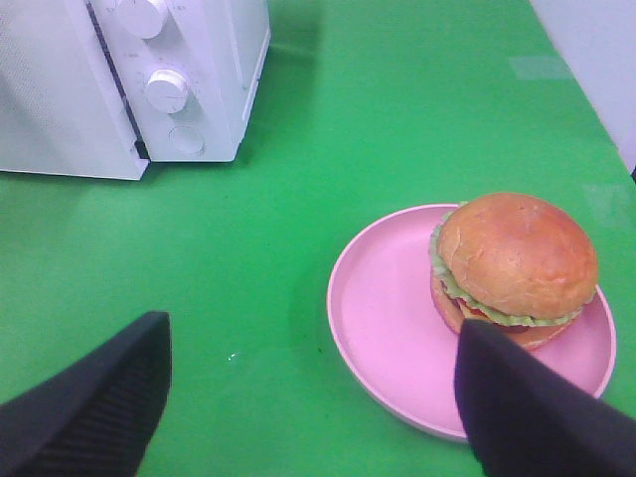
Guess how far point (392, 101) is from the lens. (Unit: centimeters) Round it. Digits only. 60
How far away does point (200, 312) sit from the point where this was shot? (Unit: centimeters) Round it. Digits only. 42
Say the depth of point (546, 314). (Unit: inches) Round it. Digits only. 13
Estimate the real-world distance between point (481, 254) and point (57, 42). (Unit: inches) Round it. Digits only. 15
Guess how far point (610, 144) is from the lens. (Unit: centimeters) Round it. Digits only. 52
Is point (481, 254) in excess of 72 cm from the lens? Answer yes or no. no
